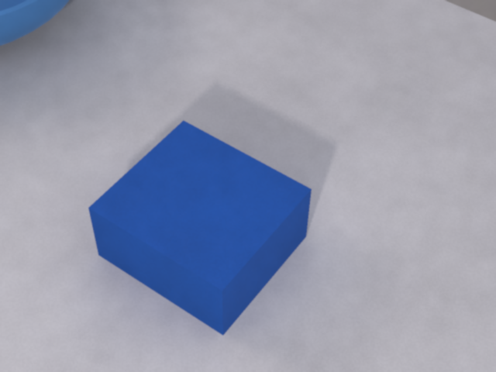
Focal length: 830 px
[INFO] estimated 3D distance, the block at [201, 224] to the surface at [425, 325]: 9.1 centimeters
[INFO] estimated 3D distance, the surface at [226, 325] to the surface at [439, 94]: 15.9 centimeters
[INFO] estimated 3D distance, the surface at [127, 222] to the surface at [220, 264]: 3.8 centimeters
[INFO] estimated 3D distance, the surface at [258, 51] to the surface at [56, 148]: 11.0 centimeters
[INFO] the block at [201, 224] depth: 29.7 centimeters
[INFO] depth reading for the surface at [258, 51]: 40.3 centimeters
